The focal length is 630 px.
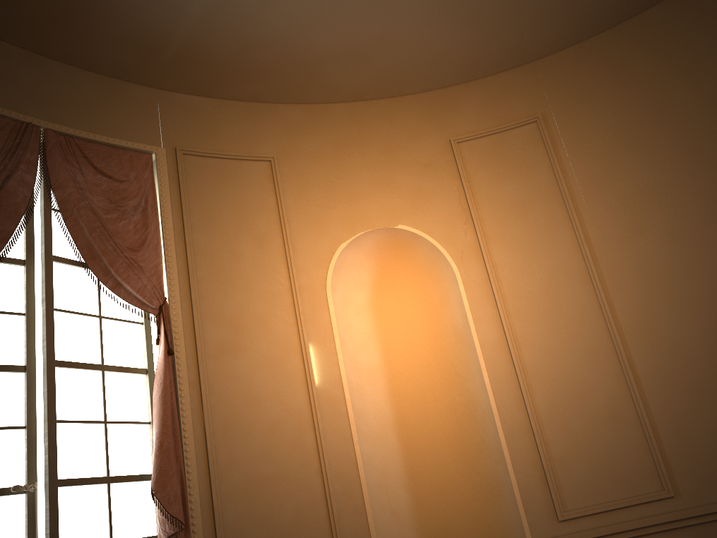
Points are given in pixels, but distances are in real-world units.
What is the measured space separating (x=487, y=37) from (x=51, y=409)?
3.70 meters

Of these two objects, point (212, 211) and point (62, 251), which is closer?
point (62, 251)

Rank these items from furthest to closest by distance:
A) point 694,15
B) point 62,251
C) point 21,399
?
1. point 694,15
2. point 62,251
3. point 21,399

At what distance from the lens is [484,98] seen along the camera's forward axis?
4912 mm

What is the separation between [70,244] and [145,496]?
58.2 inches

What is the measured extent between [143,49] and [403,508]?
3440 mm

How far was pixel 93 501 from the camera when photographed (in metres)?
3.23

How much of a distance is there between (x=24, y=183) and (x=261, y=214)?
56.0 inches

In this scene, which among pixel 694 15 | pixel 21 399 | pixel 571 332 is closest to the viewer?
pixel 21 399

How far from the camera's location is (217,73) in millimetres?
4433

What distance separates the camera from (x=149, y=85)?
4.43m

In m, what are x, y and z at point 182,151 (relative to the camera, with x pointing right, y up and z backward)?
(-1.18, 0.79, -4.32)

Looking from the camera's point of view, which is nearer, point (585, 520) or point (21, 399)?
point (21, 399)

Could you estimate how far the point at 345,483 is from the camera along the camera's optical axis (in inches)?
147

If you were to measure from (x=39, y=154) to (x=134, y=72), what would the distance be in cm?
92

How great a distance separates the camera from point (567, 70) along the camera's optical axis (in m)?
4.78

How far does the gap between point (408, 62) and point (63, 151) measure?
2.42m

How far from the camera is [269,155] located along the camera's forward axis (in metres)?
4.57

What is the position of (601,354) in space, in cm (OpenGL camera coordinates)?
(160, -56, -403)

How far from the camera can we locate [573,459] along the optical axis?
12.6 feet

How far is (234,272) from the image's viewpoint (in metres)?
4.09

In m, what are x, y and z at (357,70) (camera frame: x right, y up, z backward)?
(-0.01, 1.45, -4.66)
